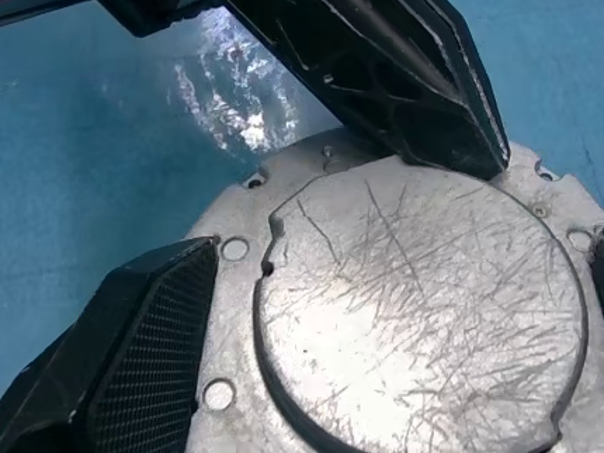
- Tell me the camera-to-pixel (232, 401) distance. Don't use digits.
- three inches
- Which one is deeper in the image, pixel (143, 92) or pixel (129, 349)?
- pixel (143, 92)
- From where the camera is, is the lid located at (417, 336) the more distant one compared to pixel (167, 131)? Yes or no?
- no
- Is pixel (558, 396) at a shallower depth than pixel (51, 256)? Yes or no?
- yes
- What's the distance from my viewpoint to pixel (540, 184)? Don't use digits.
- four inches
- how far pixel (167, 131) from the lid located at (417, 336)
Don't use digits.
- five inches
